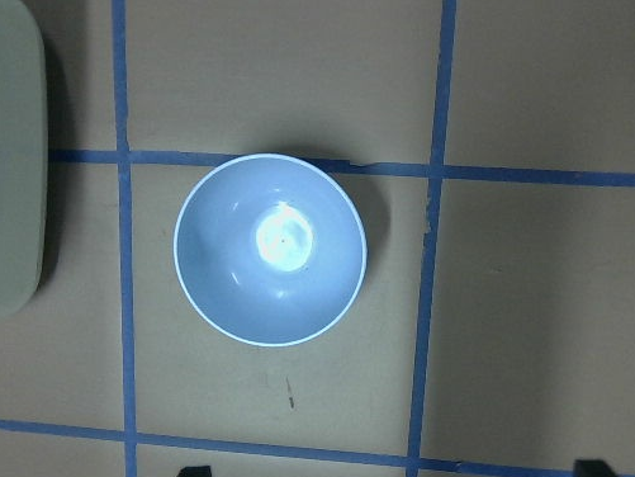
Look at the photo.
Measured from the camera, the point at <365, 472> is 48.0 cm away.
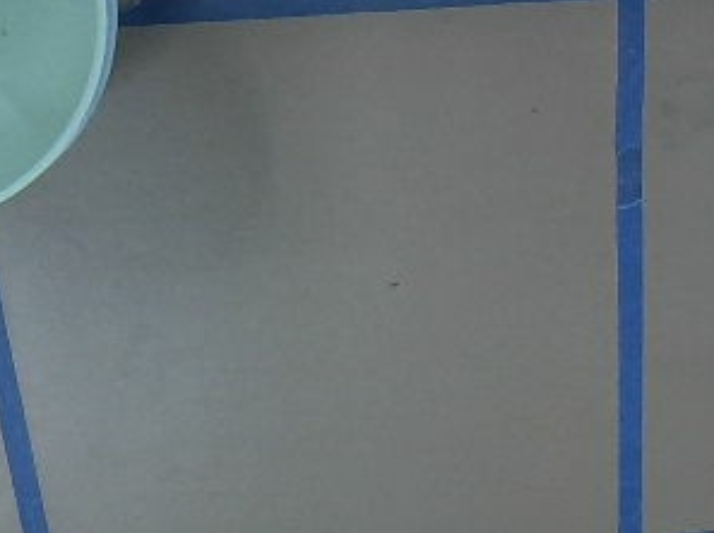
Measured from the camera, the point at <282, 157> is 42.0 cm away.
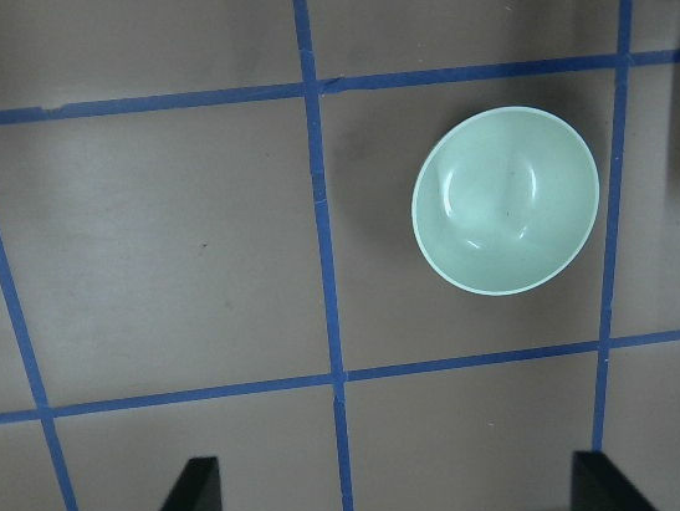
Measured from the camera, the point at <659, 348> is 51.3 cm away.
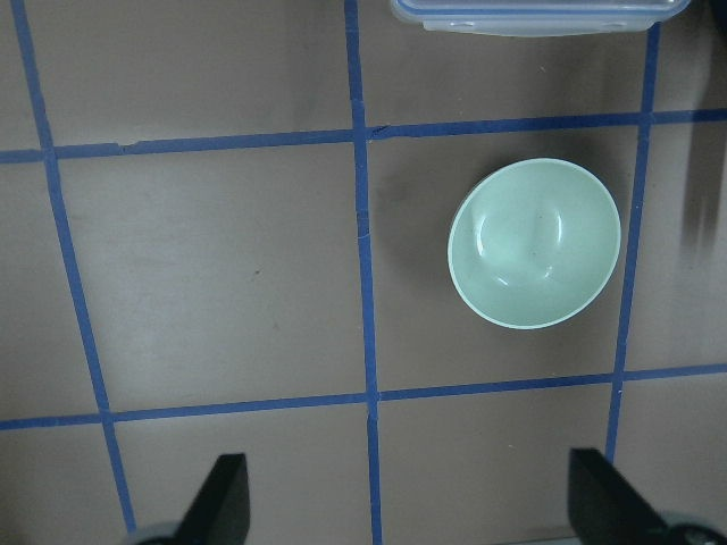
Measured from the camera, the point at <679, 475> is 54.6 cm away.
